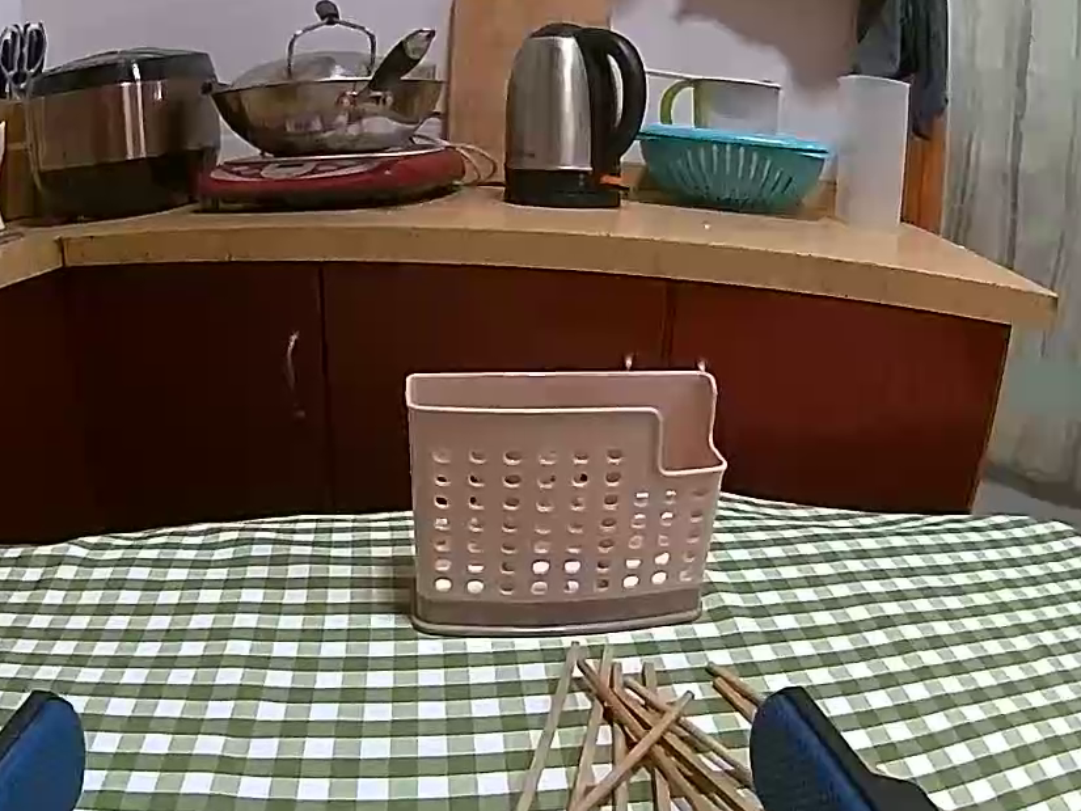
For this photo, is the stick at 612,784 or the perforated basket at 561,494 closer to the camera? the stick
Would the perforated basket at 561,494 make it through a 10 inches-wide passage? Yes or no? yes
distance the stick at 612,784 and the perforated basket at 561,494 around 6.3 inches
